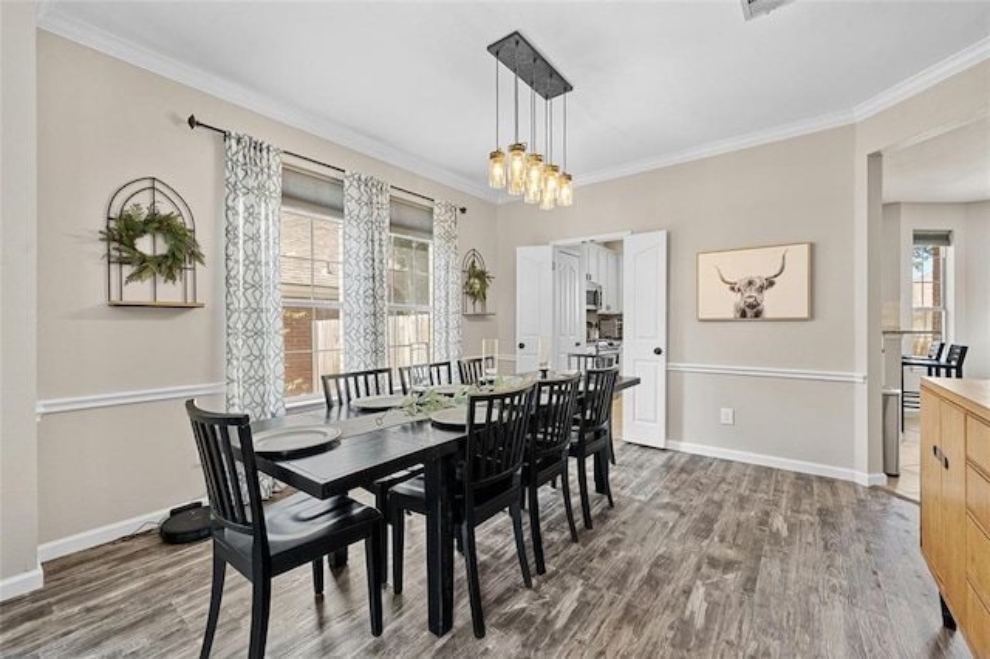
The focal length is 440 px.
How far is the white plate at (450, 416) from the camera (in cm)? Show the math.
Edges: (430, 418), (467, 418)
Real span ~ 17.6 cm
Apparent span = 467 - 430 = 37 px
Depth = focal length * real span / apparent span = 440 * 17.6 / 37 = 209.3 cm
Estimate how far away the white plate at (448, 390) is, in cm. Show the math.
Edges: (429, 390), (468, 390)
Real span ~ 25.4 cm
Apparent span = 468 - 429 = 39 px
Depth = focal length * real span / apparent span = 440 * 25.4 / 39 = 286.6 cm
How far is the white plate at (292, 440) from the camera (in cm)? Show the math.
Edges: (253, 448), (342, 437)
Real span ~ 35.8 cm
Apparent span = sqrt((342 - 253)**2 + (448 - 437)**2) = 90 px
Depth = focal length * real span / apparent span = 440 * 35.8 / 90 = 175.0 cm
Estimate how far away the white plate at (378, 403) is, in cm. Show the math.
Edges: (350, 406), (405, 399)
Real span ~ 31.6 cm
Apparent span = sqrt((405 - 350)**2 + (406 - 399)**2) = 55 px
Depth = focal length * real span / apparent span = 440 * 31.6 / 55 = 252.8 cm
